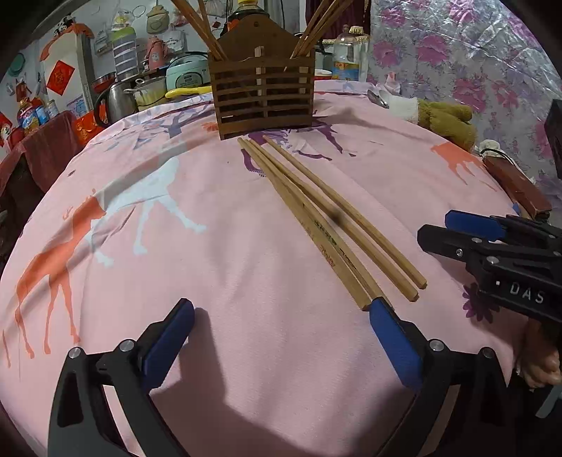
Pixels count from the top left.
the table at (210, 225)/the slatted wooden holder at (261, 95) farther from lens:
the slatted wooden holder
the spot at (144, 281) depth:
4.9 inches
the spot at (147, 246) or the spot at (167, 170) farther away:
the spot at (167, 170)
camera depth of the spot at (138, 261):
5.3 inches
